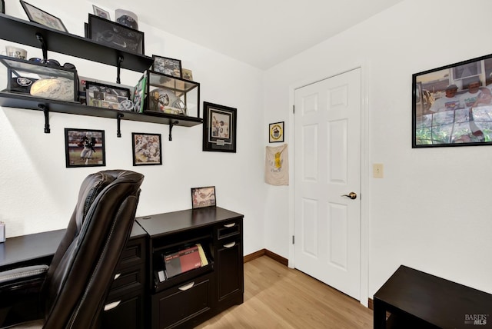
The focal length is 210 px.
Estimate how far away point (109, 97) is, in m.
1.55
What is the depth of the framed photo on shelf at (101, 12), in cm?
151.7
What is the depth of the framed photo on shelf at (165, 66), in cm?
185.2
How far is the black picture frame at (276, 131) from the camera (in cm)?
265.4
